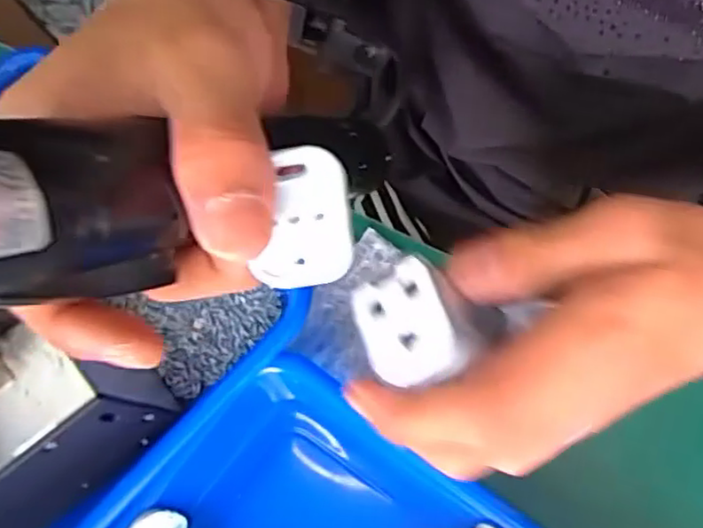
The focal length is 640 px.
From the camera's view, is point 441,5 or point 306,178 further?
point 441,5

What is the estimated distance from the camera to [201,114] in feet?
0.60

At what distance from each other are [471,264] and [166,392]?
0.22 metres

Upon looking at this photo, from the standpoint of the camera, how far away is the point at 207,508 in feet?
1.15

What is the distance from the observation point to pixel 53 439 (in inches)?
11.62

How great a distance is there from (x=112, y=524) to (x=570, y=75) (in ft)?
0.99

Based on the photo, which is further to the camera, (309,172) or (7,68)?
(7,68)

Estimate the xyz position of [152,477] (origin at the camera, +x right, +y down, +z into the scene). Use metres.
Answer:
(-0.093, 0.105, 0.335)

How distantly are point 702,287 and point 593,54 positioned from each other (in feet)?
0.39

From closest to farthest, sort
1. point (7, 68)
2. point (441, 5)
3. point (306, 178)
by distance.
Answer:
1. point (306, 178)
2. point (441, 5)
3. point (7, 68)

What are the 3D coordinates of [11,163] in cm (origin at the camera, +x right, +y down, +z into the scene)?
(-6.8, -2.0, 15.8)

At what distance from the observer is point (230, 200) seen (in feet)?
0.60

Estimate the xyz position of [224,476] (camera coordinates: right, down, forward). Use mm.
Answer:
(-63, 113, 353)

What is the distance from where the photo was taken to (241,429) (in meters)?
0.35

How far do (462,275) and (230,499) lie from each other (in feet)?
0.70

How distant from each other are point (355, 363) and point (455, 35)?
0.18 meters

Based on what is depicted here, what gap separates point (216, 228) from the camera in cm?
18.2

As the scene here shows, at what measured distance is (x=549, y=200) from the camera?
0.37 metres

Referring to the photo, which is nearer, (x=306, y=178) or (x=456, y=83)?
(x=306, y=178)

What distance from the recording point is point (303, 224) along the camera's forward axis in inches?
7.65

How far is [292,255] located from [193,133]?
0.04 metres

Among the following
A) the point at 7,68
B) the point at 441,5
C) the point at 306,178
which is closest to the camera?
the point at 306,178

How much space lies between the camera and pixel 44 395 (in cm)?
29.8
